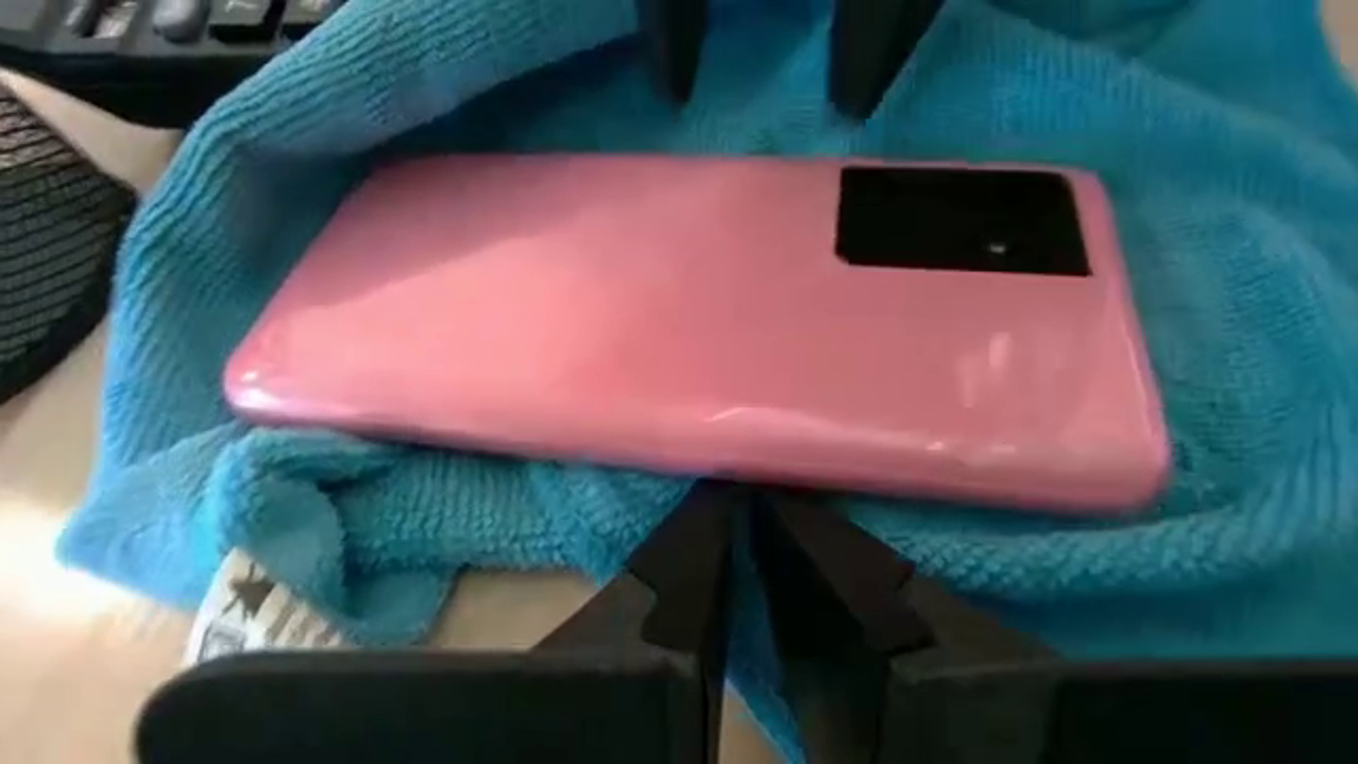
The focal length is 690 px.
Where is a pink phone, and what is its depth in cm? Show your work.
Location: (701, 319)
Edge pixels: (299, 262), (1143, 348)
Size in the image = √((1143 - 299)² + (348 - 262)²) = 848 px
Actual size ≈ 13.4 cm
Depth = focal length × actual size / size in the image = 690 × 13.4 / 848 = 10.9 cm
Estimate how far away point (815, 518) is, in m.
0.089
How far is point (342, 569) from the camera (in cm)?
10.3
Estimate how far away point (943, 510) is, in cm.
9.5
